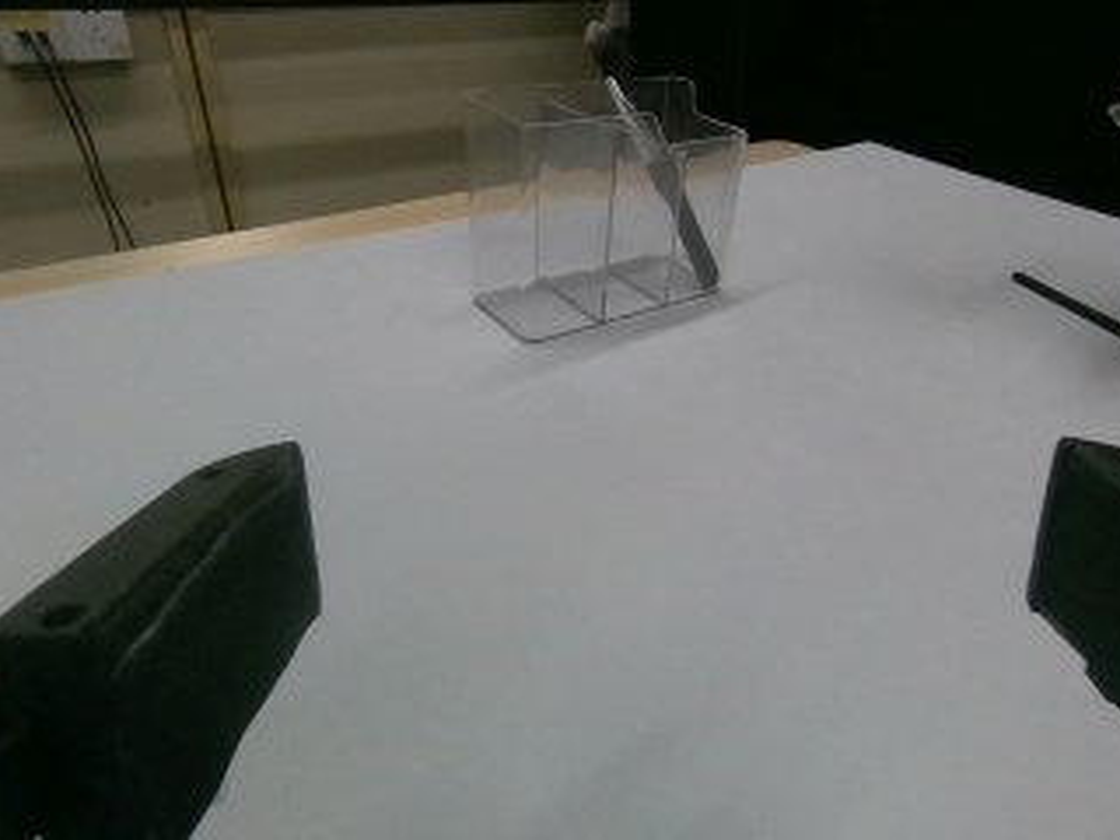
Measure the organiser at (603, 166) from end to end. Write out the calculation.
Actual size ≈ 13.0 cm
Endpoints: (471, 217), (733, 200)
Apparent size = sqrt((733 - 471)^2 + (217 - 200)^2) = 263 px
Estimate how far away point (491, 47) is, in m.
1.57
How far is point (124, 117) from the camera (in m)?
1.24
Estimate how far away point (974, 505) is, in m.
0.28
